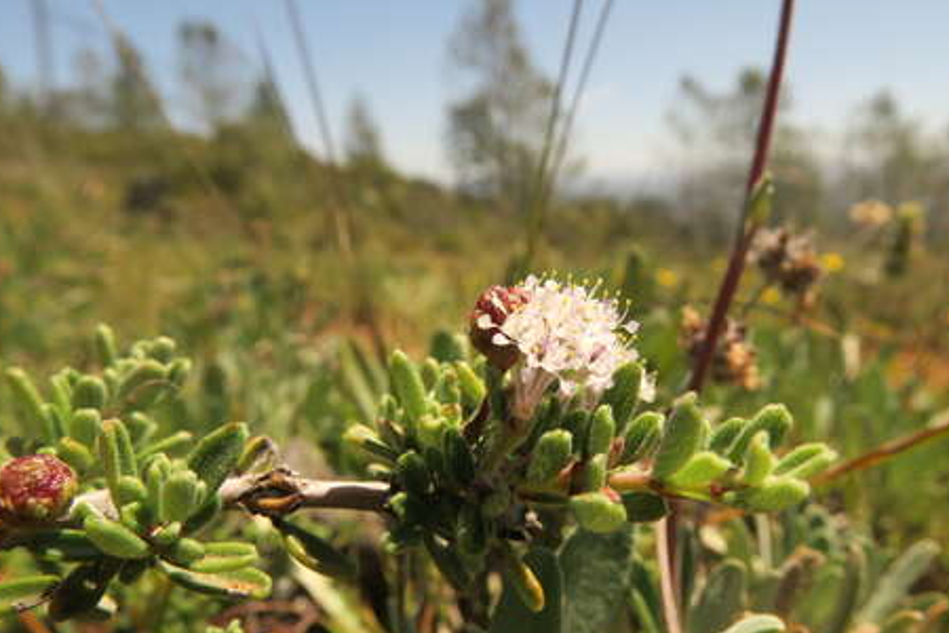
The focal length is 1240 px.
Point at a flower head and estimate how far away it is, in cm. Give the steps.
Pixel: (562, 340)
Endpoints: (475, 319), (635, 355)
Span in pixels = sqrt((635 - 475)**2 + (355 - 319)**2) = 164 px
Physical span ~ 2.0 cm
Depth = focal length * physical span / span in pixels = 1240 * 2.0 / 164 = 15.1 cm
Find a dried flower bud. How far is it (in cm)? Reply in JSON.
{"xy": [32, 490], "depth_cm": 13.8}
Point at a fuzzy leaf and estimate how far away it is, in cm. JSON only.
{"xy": [589, 600], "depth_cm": 19.4}
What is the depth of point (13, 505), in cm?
13.7
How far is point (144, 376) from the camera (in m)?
0.18
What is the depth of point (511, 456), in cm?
15.2
